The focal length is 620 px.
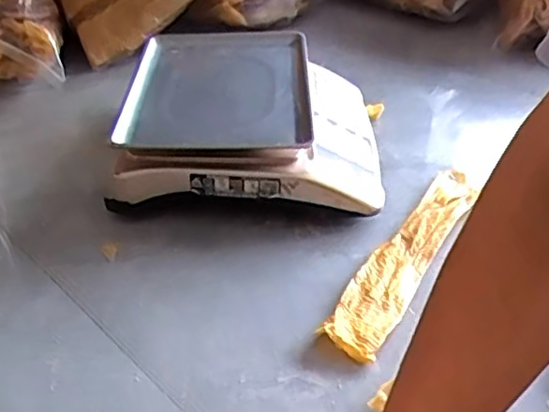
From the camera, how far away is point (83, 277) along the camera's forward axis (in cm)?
68.9

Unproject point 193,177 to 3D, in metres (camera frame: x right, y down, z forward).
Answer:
(-0.096, -0.034, 0.729)

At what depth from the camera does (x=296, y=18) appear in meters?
1.242

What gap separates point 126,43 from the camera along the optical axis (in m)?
1.130

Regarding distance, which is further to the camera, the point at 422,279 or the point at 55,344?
the point at 422,279

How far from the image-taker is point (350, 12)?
122.7 cm

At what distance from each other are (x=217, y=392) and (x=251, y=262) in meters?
0.194

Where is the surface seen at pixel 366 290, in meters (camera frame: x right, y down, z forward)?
(0.097, 0.090, 0.656)

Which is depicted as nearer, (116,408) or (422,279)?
(116,408)

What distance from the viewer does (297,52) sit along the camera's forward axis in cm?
91.0

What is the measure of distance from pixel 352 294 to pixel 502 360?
0.328 meters

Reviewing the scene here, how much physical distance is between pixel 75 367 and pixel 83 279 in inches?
5.07

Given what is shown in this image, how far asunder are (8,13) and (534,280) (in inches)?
39.05

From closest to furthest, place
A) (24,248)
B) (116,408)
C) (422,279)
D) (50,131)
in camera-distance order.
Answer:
(116,408)
(422,279)
(24,248)
(50,131)

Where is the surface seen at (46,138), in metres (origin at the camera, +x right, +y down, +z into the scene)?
(-0.365, -0.109, 0.970)

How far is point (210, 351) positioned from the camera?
1.992 feet

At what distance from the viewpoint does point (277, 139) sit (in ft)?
2.444

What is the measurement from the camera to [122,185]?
73.9cm

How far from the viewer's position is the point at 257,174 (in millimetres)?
727

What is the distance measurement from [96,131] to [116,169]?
1.036 ft

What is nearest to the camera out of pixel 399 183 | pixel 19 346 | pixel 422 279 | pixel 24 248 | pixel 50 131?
pixel 19 346

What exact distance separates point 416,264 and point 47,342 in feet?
1.333

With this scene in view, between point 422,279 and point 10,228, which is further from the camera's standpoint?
point 10,228
